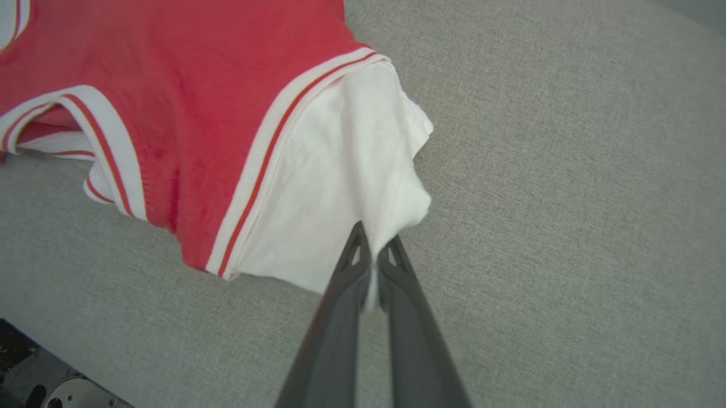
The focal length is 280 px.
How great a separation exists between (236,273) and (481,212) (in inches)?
6.19

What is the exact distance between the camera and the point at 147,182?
153 millimetres

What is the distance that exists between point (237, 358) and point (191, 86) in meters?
0.173

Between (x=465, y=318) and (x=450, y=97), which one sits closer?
(x=465, y=318)

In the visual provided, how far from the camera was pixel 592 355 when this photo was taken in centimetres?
17.4

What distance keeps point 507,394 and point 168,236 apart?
0.245 meters

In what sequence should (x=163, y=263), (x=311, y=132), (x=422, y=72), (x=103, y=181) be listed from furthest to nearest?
(x=422, y=72)
(x=163, y=263)
(x=103, y=181)
(x=311, y=132)

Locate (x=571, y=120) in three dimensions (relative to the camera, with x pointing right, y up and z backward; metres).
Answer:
(0.157, 0.062, -0.203)

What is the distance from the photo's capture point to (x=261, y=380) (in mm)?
176

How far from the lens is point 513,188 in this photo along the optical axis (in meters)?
0.191

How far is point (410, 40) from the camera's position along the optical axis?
213mm

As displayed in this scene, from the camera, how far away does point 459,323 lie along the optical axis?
177 millimetres

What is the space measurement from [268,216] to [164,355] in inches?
5.24

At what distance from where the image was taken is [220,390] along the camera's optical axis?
177mm

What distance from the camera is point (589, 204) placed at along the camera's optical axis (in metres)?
0.191

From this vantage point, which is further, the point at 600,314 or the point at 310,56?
the point at 600,314

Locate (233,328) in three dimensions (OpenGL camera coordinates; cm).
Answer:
(-8.4, -8.3, -18.0)
